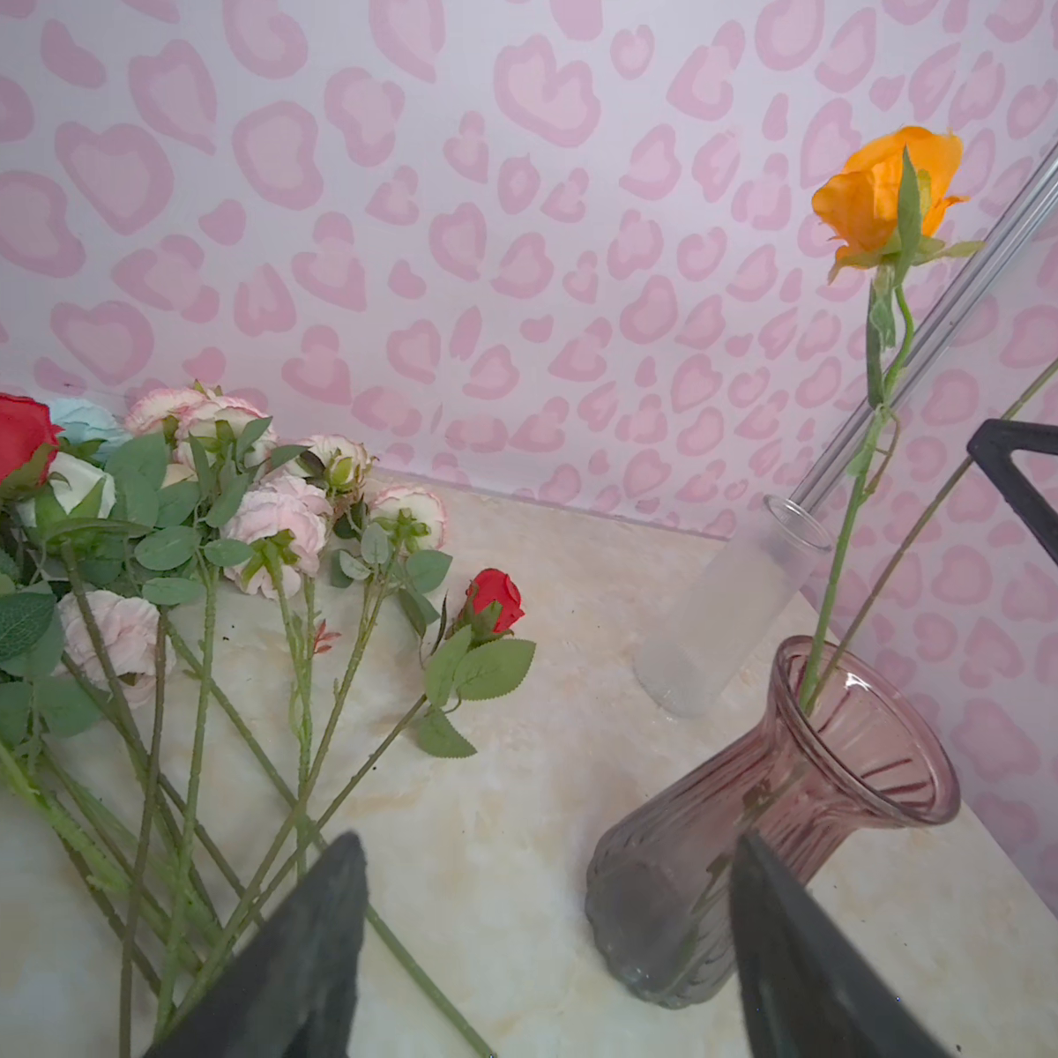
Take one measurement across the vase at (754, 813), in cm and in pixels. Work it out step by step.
Real span ~ 22.3 cm
Edges: (593, 933), (905, 702)
Span in pixels = sqrt((905 - 593)**2 + (933 - 702)**2) = 388 px
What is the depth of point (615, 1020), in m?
0.344
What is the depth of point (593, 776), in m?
0.468
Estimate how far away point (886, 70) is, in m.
0.591
